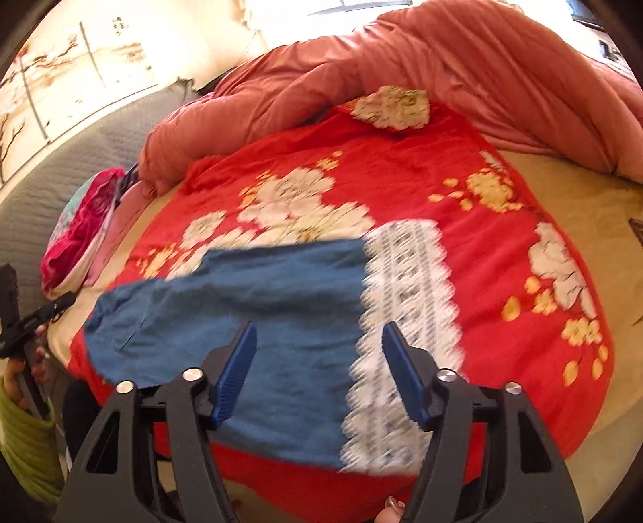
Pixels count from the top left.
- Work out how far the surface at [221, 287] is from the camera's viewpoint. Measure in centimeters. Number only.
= 25.9
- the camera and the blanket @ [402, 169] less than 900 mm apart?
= Yes.
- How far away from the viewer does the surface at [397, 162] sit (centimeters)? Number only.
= 36.7
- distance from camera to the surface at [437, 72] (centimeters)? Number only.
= 35.7
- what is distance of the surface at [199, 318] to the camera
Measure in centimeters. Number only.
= 24.3
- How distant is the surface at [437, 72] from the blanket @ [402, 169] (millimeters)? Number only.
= 283
